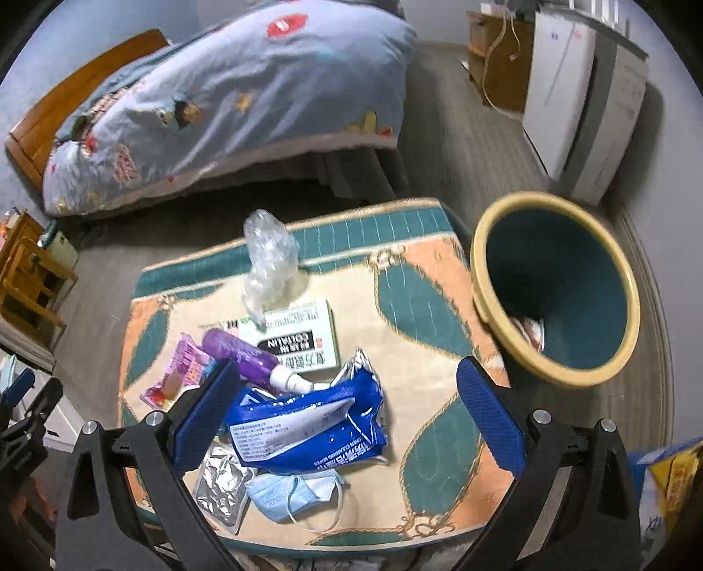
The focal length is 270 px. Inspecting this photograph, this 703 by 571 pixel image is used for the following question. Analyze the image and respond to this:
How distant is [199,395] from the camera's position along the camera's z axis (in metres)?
0.078

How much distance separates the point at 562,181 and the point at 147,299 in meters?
1.061

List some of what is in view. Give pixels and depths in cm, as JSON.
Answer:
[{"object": "blue wipes packet", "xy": [308, 428], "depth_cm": 19.9}, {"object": "bin", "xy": [555, 288], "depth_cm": 37.7}, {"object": "mask", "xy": [292, 490], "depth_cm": 18.3}]

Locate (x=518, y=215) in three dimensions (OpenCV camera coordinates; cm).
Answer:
(23.3, -9.9, 30.7)

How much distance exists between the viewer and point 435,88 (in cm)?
111.3

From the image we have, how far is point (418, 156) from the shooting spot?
78.3cm

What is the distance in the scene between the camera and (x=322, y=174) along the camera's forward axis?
0.502m

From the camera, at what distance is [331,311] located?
0.974ft

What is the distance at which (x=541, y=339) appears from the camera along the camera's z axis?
0.415 meters

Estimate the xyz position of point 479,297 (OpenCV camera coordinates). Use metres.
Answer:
(0.131, 0.010, 0.248)

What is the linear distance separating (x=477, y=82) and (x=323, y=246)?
140.2 cm

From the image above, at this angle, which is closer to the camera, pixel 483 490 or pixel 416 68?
pixel 483 490

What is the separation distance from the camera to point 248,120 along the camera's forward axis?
1.287 ft

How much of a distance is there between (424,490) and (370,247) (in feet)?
0.911

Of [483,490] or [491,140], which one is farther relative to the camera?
[491,140]

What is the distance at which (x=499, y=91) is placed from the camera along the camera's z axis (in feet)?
2.828

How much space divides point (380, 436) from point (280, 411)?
8.3 cm

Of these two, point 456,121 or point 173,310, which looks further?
point 456,121
